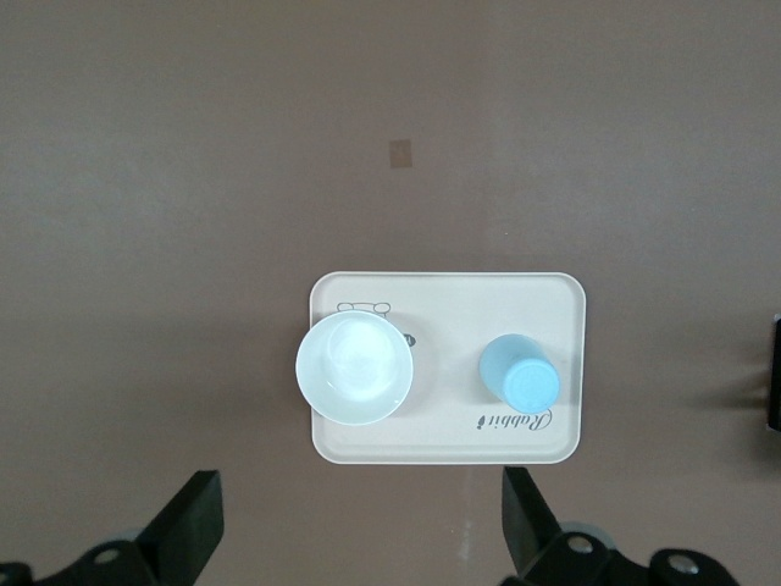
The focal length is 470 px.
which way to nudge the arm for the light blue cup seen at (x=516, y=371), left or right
Right

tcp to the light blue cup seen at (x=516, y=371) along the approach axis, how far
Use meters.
0.285 meters

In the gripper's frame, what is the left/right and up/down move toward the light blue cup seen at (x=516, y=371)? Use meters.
0.127 meters right, then 0.033 meters down

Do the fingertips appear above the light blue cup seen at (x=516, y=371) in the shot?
No

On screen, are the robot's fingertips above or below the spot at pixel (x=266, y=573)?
Above

